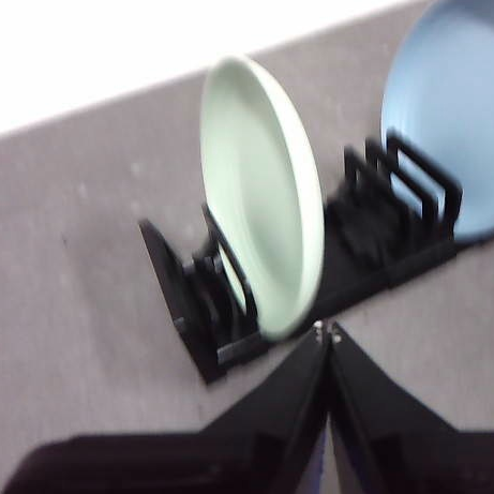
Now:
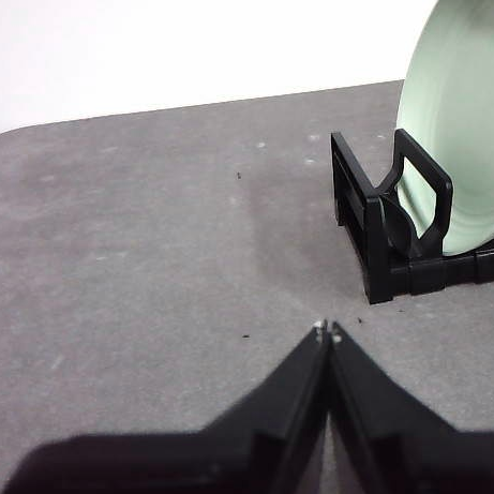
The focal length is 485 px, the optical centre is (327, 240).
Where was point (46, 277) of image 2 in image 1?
out of view
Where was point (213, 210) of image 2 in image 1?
[45, 296]
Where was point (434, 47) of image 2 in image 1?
[215, 123]
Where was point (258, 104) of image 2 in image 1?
[71, 123]
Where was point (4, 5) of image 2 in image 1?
out of view
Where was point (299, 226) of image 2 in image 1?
[134, 300]
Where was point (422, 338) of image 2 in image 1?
hidden
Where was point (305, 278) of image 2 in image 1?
[147, 366]
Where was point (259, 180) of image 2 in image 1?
[87, 243]
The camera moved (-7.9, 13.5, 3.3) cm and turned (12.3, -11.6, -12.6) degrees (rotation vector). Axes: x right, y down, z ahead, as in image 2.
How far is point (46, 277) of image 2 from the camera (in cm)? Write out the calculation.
In image 1: out of view, so can't triangulate
Depth ~ 38.8 cm
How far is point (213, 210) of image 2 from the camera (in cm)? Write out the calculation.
In image 1: (45, 296)
Lens distortion: small
Without the rotation = (45, 296) rotated by (-12.3, 11.6, 12.6) degrees = (141, 345)
Parallax in y = 345 - 210 = 135 px
Pixels from centre = 345 - 240 = 105 px
Depth = (focal length * move down - pixels from centre * move ahead) / parallax = (485 * 13.5 - 105 * 3.3) / 135 = (6547.5 - 346.5) / 135 = 6201 / 135 = 45.9 cm
